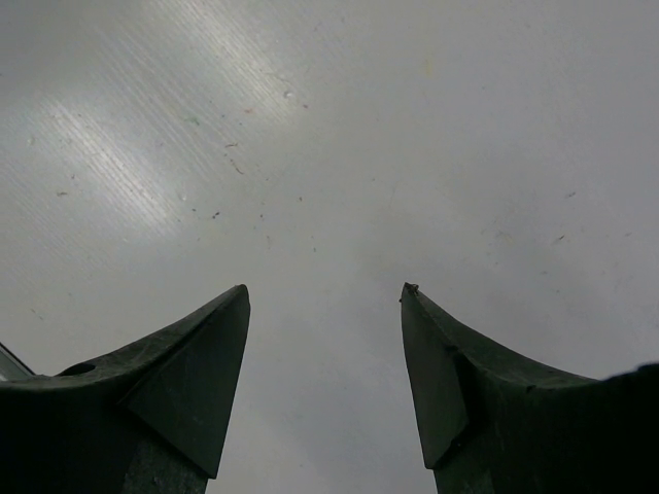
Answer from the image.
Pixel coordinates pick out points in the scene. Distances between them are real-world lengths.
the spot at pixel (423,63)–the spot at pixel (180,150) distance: 0.190 m.
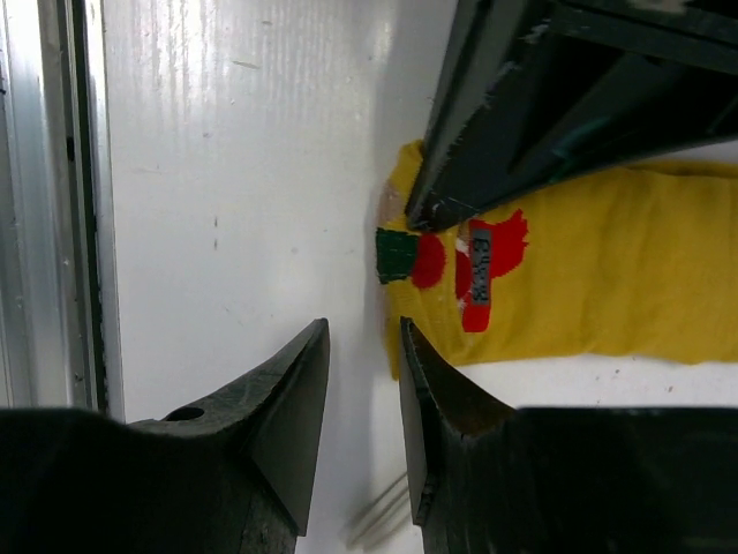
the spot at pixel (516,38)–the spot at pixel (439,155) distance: 0.042 m.
